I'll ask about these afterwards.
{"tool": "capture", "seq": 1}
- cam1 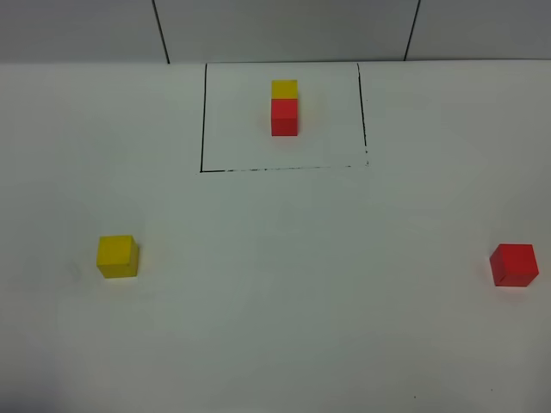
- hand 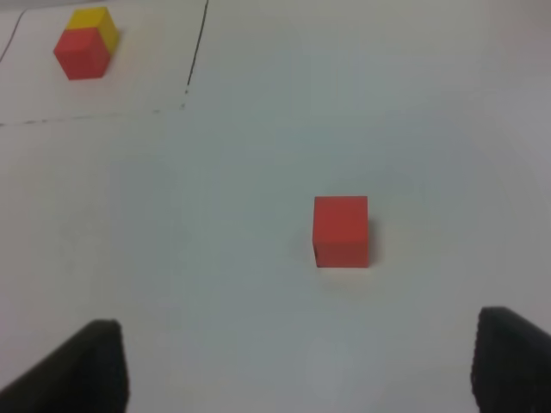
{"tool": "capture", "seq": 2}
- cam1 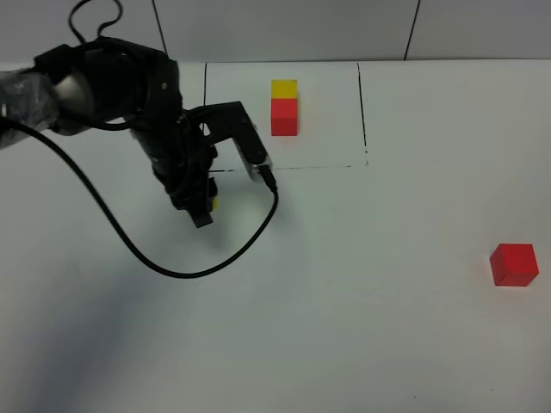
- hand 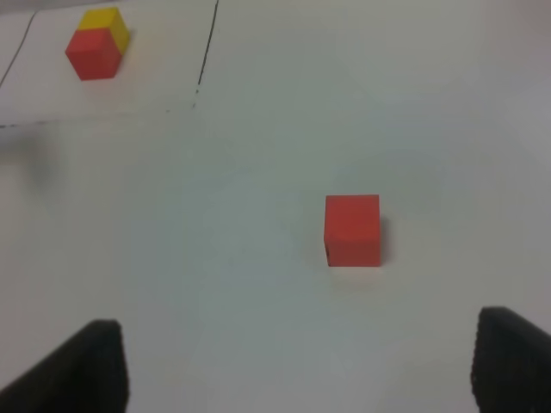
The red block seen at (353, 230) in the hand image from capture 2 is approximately 40 mm in width.
